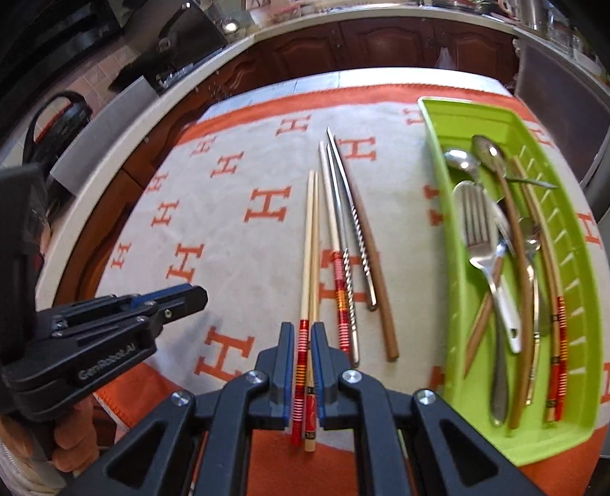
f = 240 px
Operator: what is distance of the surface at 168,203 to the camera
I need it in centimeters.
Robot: 31.6 cm
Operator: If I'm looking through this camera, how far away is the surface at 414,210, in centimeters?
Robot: 18.7 cm
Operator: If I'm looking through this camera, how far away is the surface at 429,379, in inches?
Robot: 4.8 in
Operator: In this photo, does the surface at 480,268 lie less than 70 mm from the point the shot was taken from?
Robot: nope
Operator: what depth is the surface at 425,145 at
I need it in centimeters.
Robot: 22.1 cm
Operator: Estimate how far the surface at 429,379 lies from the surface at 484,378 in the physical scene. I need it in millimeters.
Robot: 39 mm
